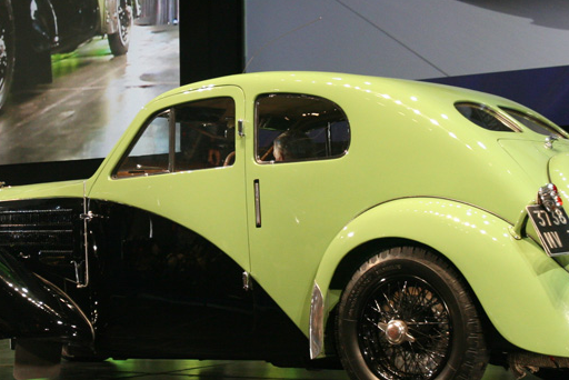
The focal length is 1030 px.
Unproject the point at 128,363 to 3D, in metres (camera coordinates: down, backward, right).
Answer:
(1.11, -6.65, -1.00)

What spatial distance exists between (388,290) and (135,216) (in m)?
1.46

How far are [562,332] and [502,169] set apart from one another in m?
0.69

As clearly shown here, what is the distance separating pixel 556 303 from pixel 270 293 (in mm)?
1342

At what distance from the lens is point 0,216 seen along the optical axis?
5.75 m

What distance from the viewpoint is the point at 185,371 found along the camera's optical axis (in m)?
6.15

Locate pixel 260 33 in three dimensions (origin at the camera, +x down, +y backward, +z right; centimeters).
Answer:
(-128, -842, -20)

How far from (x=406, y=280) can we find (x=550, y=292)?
0.60m

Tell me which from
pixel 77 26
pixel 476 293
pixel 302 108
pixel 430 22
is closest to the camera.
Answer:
pixel 476 293

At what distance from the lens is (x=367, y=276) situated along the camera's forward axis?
4249mm

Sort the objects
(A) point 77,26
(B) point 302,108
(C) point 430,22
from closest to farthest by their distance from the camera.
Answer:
(B) point 302,108 < (C) point 430,22 < (A) point 77,26

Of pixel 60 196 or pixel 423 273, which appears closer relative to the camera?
pixel 423 273

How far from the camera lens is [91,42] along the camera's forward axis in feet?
31.4

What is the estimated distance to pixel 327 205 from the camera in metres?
4.51

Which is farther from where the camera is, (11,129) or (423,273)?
(11,129)

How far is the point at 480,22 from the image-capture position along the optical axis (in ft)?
24.1

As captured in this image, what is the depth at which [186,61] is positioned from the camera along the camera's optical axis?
28.2 ft

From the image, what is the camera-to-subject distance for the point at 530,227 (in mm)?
3968

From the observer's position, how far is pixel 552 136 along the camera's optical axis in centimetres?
484

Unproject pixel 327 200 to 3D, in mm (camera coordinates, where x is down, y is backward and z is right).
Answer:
(45, -4514, 187)

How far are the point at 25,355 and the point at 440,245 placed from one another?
247 cm

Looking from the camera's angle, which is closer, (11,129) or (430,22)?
(430,22)

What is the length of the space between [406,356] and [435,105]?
3.48 ft
